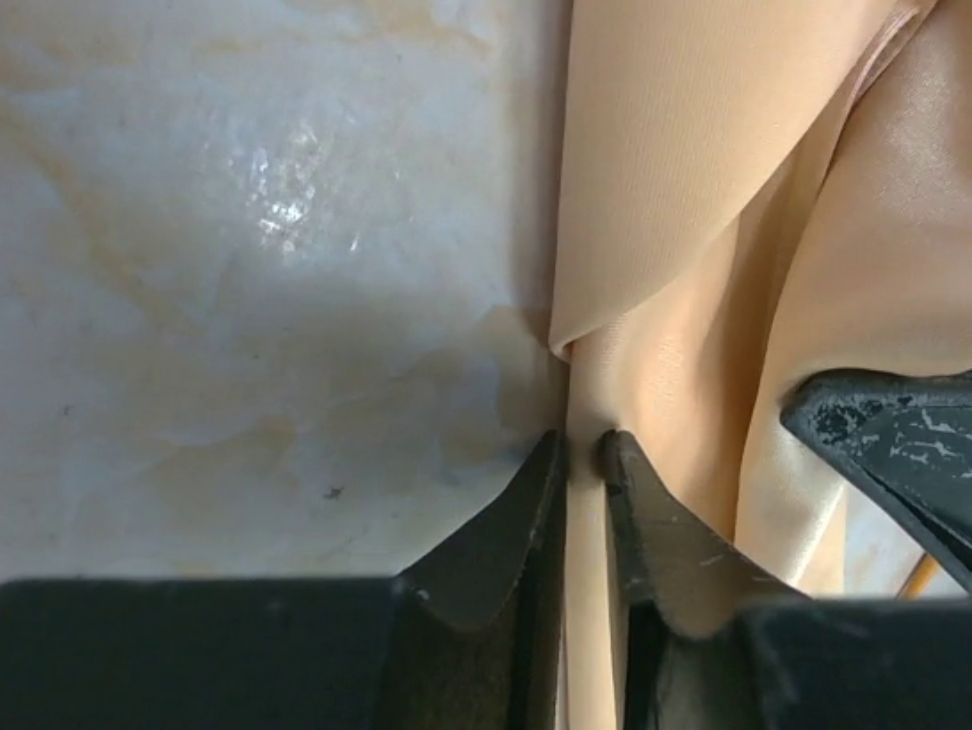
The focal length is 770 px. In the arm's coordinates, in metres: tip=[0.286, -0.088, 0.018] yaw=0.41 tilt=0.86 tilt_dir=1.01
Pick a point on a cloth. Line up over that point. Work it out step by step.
Cloth: pixel (891, 162)
Where the gripper would land: (584, 449)
Error right in the image ≈ 0.059 m
Error up in the image ≈ 0.052 m
Image right, in the arm's axes = (cos(yaw), sin(yaw)) = (cos(0.41), sin(0.41)) = (0.917, 0.399)
Image up, in the arm's axes = (-sin(yaw), cos(yaw)) = (-0.399, 0.917)
Move = error right × image right + error up × image up = 0.059 × (0.917, 0.399) + 0.052 × (-0.399, 0.917) = (0.033, 0.071) m
New position = tip + move = (0.286, -0.088) + (0.033, 0.071) = (0.319, -0.017) m
Distance to move = √(0.033² + 0.071²) = 0.078 m
Lined up to begin with (within 0.02 m)? 0.078 ≥ 0.02, so no
